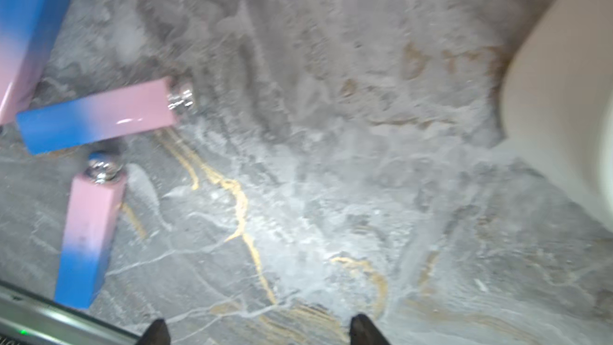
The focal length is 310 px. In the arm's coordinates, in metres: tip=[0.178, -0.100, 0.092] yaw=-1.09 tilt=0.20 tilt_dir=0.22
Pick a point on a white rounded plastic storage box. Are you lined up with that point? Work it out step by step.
White rounded plastic storage box: at (581, 64)
Where the gripper would land: (253, 206)
Offset right in the picture ≈ 0.118 m
Offset up in the picture ≈ 0.072 m
Picture right, in the arm's axes = (cos(yaw), sin(yaw)) = (cos(-1.09), sin(-1.09)) = (0.462, -0.887)
Picture up, in the arm's axes = (-sin(yaw), cos(yaw)) = (0.887, 0.462)
Move = offset right × picture right + offset up × picture up = 0.118 × (0.462, -0.887) + 0.072 × (0.887, 0.462) = (0.118, -0.071) m
New position = tip + move = (0.178, -0.100) + (0.118, -0.071) = (0.296, -0.171) m
Length of the move = √(0.118² + (-0.071)²) = 0.138 m
Lined up (within 0.02 m)? 0.138 ≥ 0.02, so no
